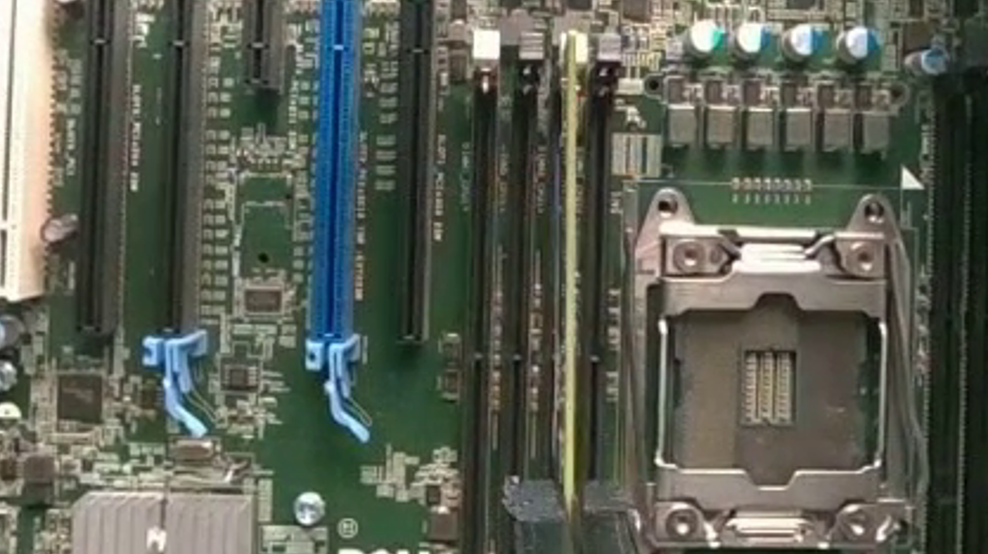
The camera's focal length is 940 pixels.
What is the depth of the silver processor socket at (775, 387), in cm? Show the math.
Actual size ≈ 8.4 cm
Edge pixels: (770, 547), (781, 227)
Size in the image = sqrt((781 - 770)^2 + (547 - 227)^2) = 320 px
Distance from the camera = focal length * actual size / size in the image = 940 * 8.4 / 320 = 24.7 cm
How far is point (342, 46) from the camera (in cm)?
24.0
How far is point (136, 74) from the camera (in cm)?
24.8
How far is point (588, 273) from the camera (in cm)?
24.7
